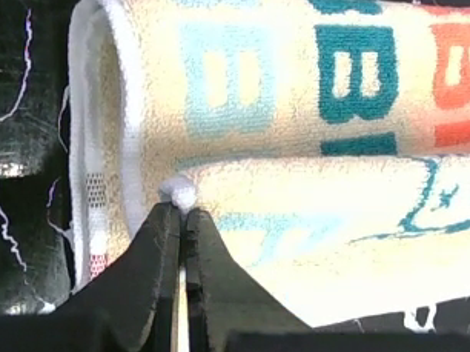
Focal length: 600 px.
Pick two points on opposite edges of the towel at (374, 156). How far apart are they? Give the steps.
Real size ≈ 12.2 cm
Endpoints: (367, 313), (381, 3)
Size in the image = √((381 − 367)² + (313 − 3)²) = 310 px
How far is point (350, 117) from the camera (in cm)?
21.2
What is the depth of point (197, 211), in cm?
13.8
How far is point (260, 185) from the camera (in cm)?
16.1
